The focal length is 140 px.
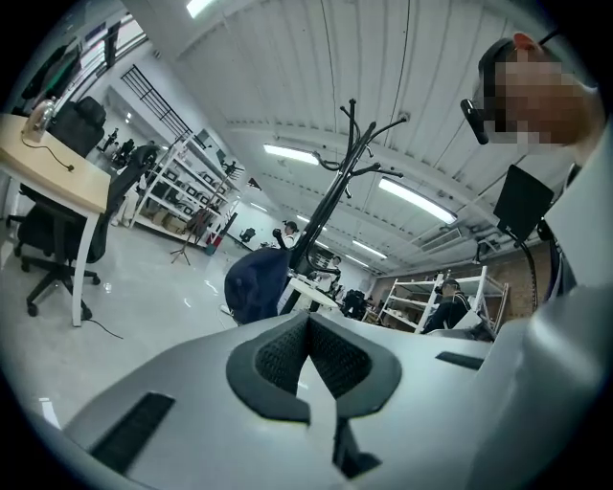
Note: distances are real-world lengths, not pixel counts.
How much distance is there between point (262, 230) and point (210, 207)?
1.94 meters

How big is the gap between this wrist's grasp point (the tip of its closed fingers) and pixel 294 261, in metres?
0.30

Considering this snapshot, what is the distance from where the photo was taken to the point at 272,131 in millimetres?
2053

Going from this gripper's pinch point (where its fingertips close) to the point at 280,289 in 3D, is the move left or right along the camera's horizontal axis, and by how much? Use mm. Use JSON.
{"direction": "left", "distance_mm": 67}

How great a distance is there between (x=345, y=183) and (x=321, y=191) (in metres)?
3.23

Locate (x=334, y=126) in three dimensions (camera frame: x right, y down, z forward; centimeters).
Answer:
(39.5, -161.8, 167.0)

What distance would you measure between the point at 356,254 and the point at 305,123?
399.9 cm

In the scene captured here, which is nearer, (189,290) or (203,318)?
(203,318)

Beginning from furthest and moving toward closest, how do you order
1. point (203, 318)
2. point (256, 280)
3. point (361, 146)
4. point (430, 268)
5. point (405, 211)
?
point (430, 268) > point (405, 211) > point (203, 318) > point (361, 146) > point (256, 280)

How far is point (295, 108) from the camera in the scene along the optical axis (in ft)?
5.36

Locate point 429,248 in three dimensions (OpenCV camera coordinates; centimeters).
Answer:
(258.3, 10.8, 249.9)

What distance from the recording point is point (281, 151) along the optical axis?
220.0cm

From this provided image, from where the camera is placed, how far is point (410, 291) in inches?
139.21

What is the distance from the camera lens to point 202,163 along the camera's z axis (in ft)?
7.79

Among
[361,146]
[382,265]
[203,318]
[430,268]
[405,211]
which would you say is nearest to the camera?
[361,146]

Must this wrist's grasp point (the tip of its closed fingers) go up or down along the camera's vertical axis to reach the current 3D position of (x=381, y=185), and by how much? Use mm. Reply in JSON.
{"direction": "up", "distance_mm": 848}

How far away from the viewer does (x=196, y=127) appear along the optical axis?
4.24 meters

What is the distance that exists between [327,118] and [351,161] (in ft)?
5.97

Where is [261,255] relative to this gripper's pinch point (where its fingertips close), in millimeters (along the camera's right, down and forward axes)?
(-108, -27, 201)

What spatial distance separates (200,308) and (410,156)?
309.2 centimetres

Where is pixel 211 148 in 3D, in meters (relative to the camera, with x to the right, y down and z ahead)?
(-4.288, -4.275, 5.158)

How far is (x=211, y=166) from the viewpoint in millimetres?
2493

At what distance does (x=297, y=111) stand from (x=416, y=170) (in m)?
1.82

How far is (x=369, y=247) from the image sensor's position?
436.7 centimetres

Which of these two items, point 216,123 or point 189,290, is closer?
point 189,290

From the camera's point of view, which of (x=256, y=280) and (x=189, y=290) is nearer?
(x=256, y=280)

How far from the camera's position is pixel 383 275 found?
4.68 metres
